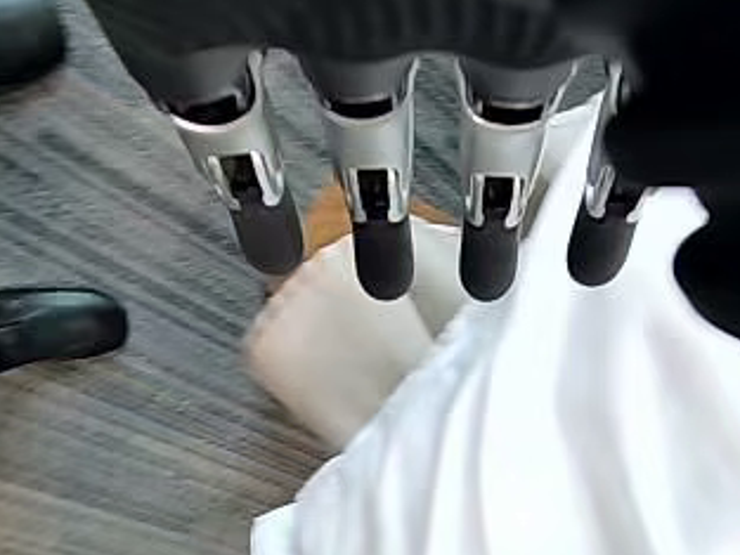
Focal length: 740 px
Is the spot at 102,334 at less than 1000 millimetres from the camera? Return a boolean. true
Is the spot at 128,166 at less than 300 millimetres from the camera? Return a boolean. false
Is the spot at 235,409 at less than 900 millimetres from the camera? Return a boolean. true
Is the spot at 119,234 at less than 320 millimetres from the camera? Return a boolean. false
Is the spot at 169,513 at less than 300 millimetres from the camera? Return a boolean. false
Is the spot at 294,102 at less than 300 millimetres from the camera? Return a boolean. false
